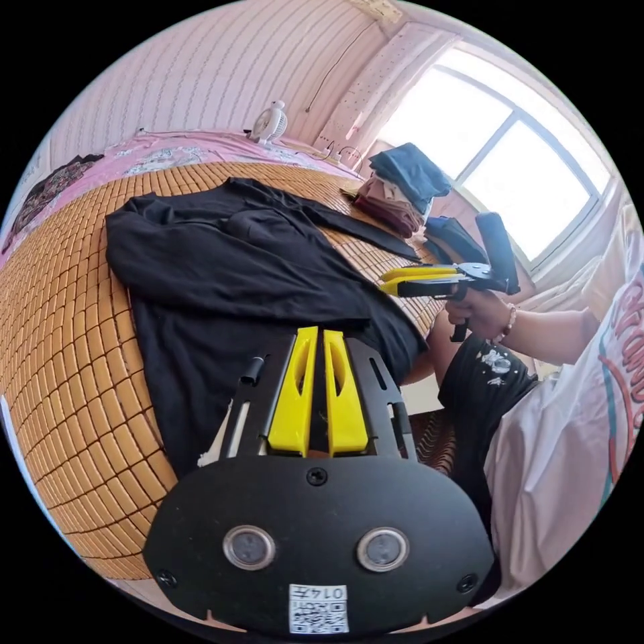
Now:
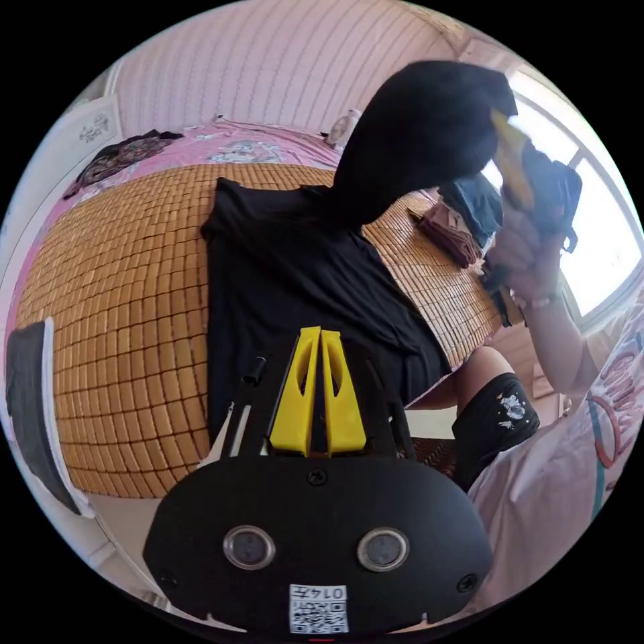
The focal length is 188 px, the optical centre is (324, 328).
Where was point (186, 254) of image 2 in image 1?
[99, 282]
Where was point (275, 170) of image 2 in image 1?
[195, 171]
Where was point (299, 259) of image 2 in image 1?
[227, 256]
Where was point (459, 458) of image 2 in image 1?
[456, 428]
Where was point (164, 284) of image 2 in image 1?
[80, 324]
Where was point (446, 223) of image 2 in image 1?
[382, 195]
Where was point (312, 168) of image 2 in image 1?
[235, 162]
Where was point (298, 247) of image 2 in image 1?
[223, 242]
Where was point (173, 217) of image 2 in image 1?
[86, 243]
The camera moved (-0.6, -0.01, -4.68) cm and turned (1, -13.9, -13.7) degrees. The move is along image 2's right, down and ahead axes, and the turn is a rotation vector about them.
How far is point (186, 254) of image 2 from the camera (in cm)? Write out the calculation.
In image 1: (99, 282)
Lens distortion: too large to triangulate
Depth: about 22.8 cm
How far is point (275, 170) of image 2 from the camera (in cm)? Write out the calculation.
In image 1: (195, 171)
Lens distortion: too large to triangulate
Depth: about 42.9 cm
